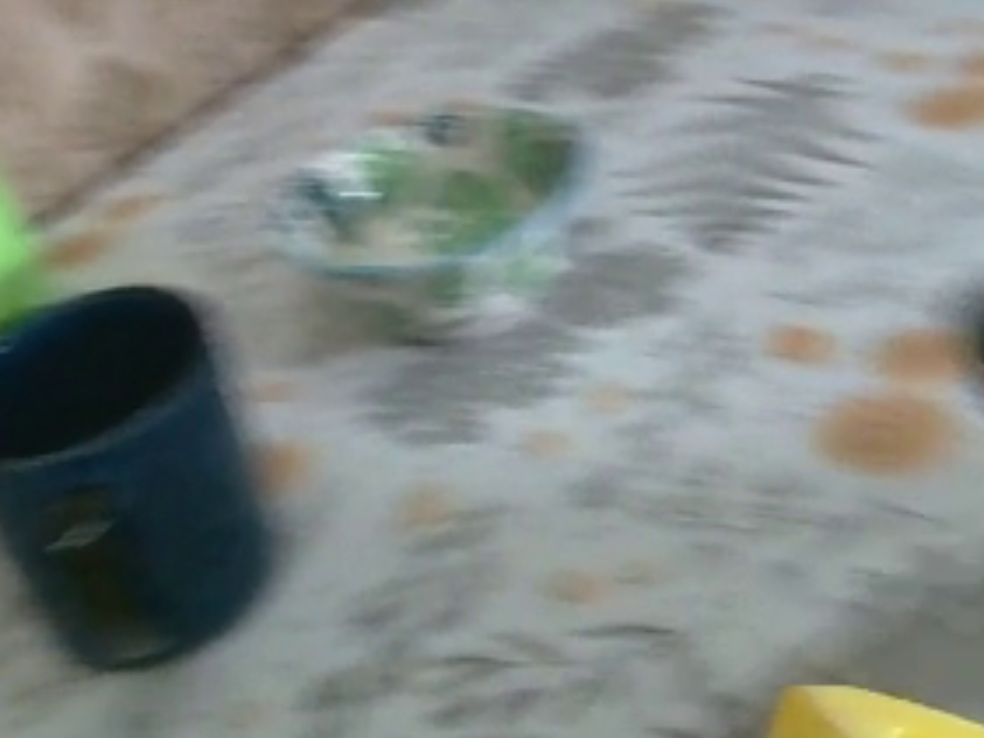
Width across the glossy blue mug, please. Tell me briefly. 0.072 m, roughly.
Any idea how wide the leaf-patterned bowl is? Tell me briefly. Approximately 0.115 m.
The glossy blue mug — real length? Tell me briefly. Around 0.115 m, longest side.
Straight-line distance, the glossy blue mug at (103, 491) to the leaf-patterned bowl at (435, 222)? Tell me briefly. I'd say 0.237 m.
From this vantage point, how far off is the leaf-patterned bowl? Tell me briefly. Close to 0.561 m.
